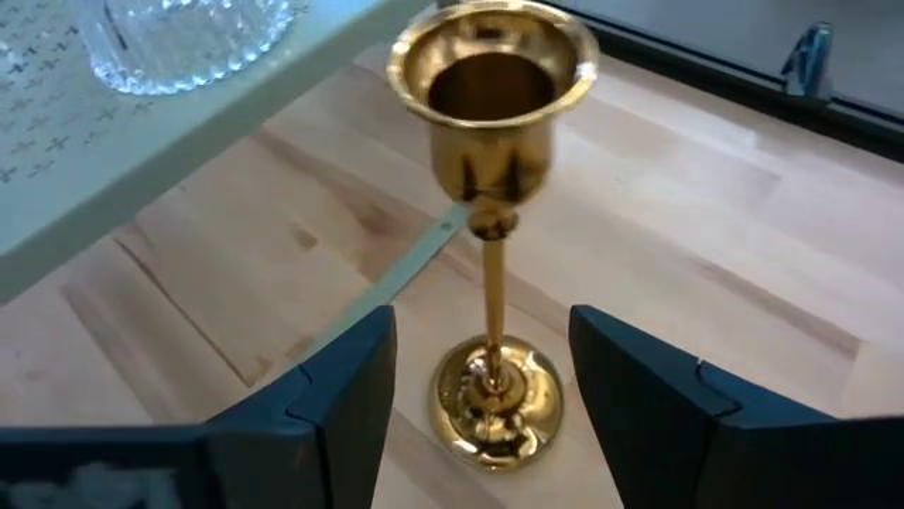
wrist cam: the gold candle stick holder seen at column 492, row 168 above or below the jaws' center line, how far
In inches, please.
1.6 inches up
